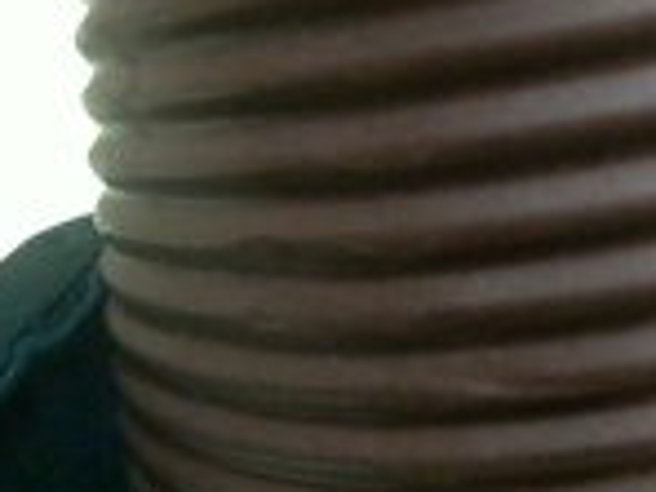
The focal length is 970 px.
Please report the distance between the lens and pixel (525,99). Roughly is fine. Write numbers in words. -> Five centimetres
Estimate the camera's range to pixel (11,232). Roughly is fine. Write numbers in words. -> Nineteen centimetres
From this vantage point, how far off is pixel (157,139)? Roughly is fine. Write numbers in words. -> Six centimetres
Guess how far pixel (152,237) is from the lens. Roughly is fine. Write numbers in words. -> Six centimetres
Pixel (219,485) is how far from pixel (525,99)? Roughly is fine. Write numbers in words. -> Three centimetres
how far away is pixel (219,485) from the camera in this shot
Roughly is fine. Write numbers in words. -> Seven centimetres
Is pixel (197,339) more than 9.8 centimetres from where the picture was taken? -> No
